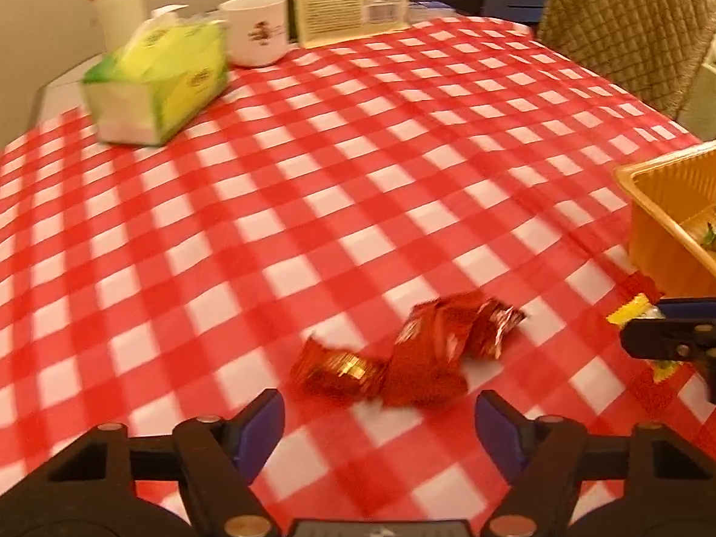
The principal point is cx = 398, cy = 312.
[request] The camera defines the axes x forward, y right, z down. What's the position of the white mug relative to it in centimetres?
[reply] (46.0, -14.9, -32.0)
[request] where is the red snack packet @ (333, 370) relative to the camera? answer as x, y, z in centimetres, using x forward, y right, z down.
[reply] (22.2, -2.4, 4.1)
